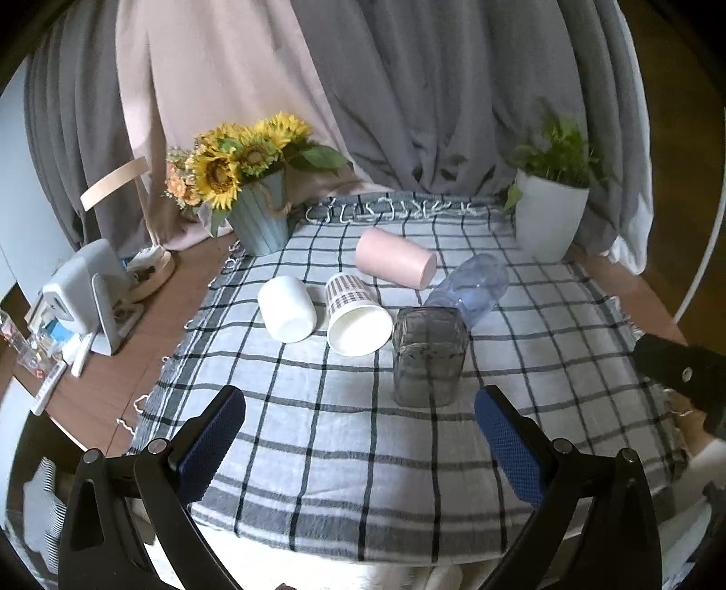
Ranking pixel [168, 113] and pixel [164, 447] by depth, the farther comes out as pixel [168, 113].
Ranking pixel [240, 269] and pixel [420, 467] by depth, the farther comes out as pixel [240, 269].
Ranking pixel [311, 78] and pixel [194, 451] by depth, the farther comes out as pixel [311, 78].
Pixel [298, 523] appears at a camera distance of 0.189 m.
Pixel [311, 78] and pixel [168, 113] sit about 0.339 m from each other.
